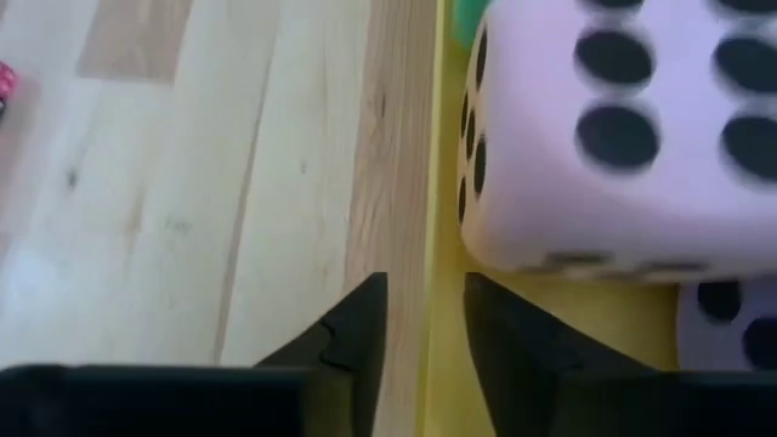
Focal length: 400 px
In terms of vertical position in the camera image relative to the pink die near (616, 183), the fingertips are further down.
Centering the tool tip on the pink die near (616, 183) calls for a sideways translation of 3.5 centimeters right.
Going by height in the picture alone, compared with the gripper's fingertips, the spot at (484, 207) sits higher.
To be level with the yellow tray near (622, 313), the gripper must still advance 3.2 centimeters.
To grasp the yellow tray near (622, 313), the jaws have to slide right.
